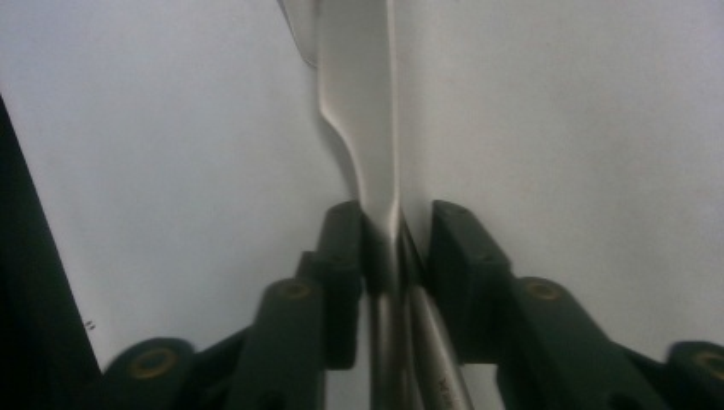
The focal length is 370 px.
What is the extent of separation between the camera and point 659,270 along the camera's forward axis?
0.109 meters

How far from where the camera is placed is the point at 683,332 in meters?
0.108

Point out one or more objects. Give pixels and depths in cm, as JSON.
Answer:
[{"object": "knife", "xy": [362, 120], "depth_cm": 9.1}]

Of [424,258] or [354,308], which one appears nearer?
[354,308]

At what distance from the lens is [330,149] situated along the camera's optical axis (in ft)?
0.370

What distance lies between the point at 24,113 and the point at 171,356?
0.362ft

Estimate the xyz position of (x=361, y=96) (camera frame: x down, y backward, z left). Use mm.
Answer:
(-27, -91, 0)

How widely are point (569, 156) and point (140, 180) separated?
5.15 inches

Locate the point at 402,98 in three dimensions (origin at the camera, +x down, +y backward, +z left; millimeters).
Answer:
(-33, -113, -12)

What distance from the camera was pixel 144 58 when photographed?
0.115m

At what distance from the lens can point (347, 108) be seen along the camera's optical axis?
0.091m

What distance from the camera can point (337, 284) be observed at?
0.226 ft

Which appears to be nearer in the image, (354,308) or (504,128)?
(354,308)

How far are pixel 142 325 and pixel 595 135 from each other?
14.9 cm

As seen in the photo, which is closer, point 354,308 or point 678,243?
point 354,308

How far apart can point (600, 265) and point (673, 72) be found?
0.062 metres

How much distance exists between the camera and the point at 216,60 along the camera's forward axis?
0.115m

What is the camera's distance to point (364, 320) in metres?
0.091
